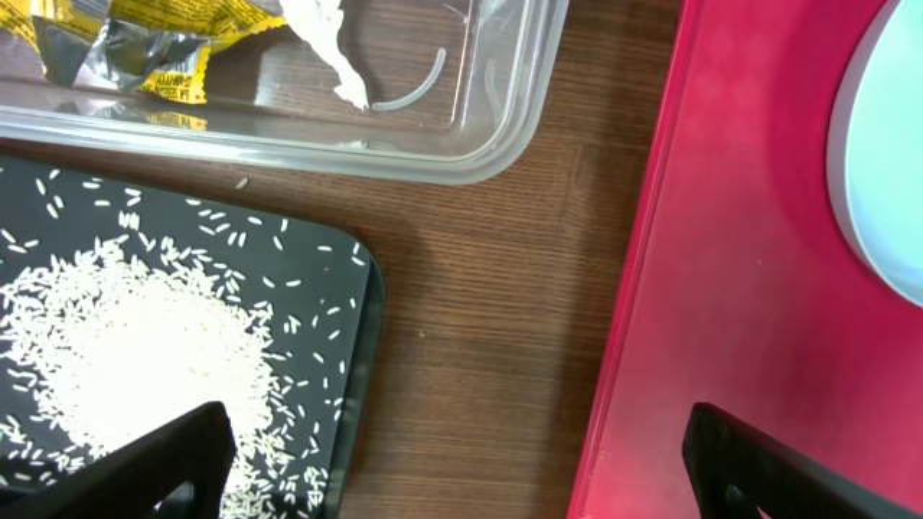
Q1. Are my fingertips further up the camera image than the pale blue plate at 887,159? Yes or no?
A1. No.

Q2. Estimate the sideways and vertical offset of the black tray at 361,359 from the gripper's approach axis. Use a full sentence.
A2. To center the black tray at 361,359 on the tool axis, the gripper moves 48 mm to the left and 70 mm down.

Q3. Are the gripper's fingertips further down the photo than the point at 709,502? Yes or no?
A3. No.

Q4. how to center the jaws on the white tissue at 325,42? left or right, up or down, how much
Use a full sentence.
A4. In the plane normal to the approach direction, the tool must move to align with the white tissue at 325,42 by 54 mm to the left and 69 mm up.

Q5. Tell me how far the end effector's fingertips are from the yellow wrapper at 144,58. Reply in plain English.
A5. Straight-line range from the fingertips to the yellow wrapper at 144,58: 175 mm.

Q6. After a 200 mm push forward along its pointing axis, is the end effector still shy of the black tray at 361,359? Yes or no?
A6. No

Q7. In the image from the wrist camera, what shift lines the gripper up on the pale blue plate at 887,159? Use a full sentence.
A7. Centering the claw on the pale blue plate at 887,159 means moving it 200 mm to the right and 20 mm up.

